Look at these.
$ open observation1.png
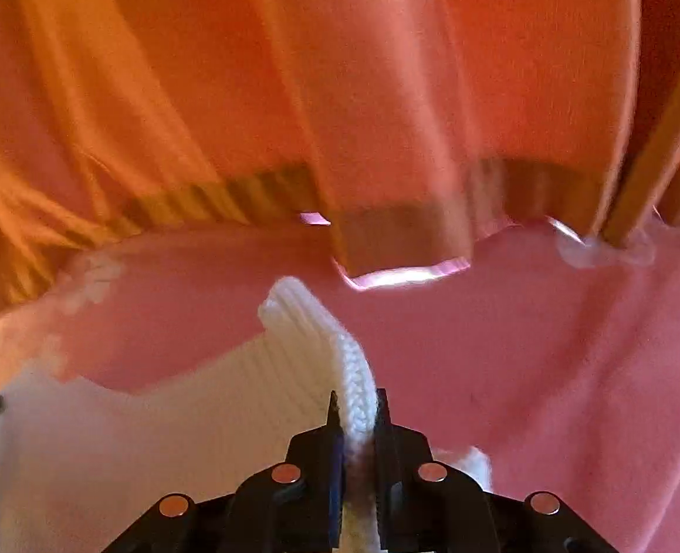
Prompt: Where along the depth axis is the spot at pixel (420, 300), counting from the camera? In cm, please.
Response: 28.1 centimeters

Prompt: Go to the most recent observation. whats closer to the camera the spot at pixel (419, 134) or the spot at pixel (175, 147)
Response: the spot at pixel (419, 134)

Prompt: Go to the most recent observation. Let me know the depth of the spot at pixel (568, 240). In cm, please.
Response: 28.6 centimeters

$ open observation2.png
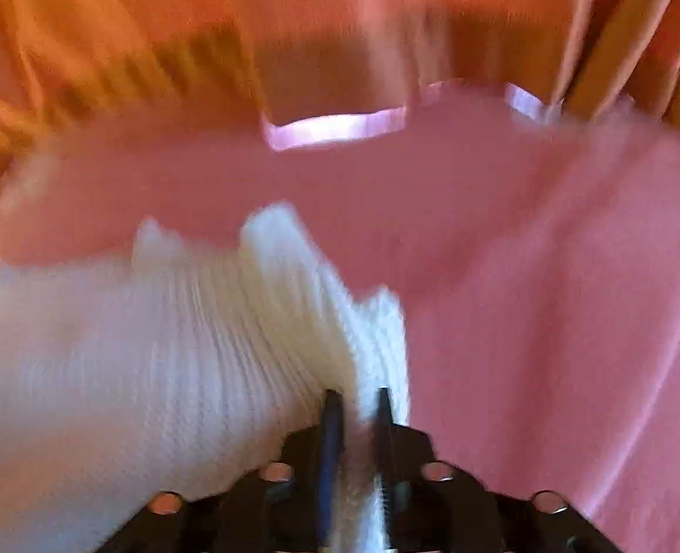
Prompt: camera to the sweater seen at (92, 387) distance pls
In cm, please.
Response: 14.9 centimeters

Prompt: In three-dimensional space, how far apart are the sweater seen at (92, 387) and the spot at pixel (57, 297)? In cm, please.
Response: 8.2 centimeters

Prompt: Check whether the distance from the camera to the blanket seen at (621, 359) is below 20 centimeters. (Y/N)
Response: Y

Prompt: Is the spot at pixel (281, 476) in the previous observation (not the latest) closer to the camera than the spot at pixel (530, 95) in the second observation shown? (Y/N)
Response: Y

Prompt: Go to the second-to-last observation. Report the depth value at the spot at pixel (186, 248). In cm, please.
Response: 38.8 centimeters

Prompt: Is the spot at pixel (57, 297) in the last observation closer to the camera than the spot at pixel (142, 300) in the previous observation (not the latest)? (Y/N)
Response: Y

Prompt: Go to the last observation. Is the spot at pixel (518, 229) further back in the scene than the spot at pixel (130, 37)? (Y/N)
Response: N

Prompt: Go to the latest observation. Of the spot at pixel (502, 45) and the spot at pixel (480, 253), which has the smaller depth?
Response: the spot at pixel (480, 253)

